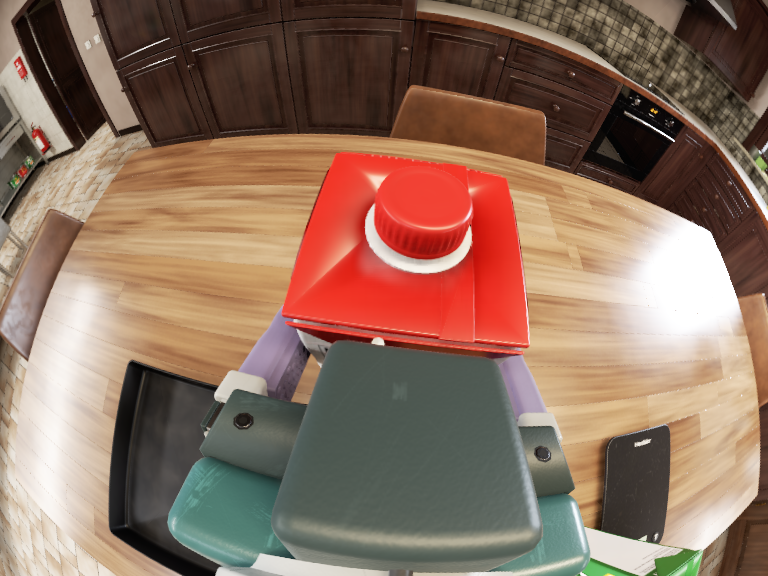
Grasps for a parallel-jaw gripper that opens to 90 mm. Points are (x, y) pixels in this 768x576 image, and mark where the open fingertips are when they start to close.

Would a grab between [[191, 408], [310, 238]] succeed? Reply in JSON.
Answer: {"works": false, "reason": "misses"}

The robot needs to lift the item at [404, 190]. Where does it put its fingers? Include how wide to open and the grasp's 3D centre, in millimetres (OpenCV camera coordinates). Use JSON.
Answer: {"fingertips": [[340, 206], [500, 244]], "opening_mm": 48, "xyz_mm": [10, -18, 82]}

